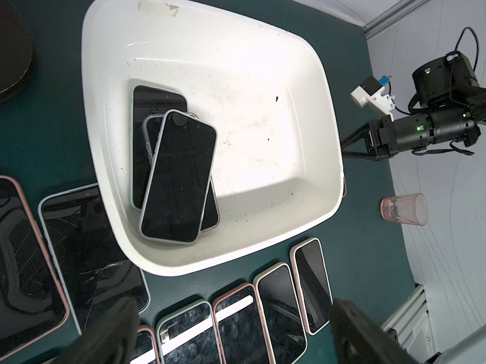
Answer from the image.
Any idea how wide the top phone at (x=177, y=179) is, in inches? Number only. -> 2.8
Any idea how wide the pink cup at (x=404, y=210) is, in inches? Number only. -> 2.5
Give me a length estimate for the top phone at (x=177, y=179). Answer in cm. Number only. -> 14.1
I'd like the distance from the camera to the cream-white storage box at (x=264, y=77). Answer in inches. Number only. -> 15.8
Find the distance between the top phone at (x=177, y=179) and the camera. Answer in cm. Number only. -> 26.4
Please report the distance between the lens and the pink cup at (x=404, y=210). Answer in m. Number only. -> 0.534
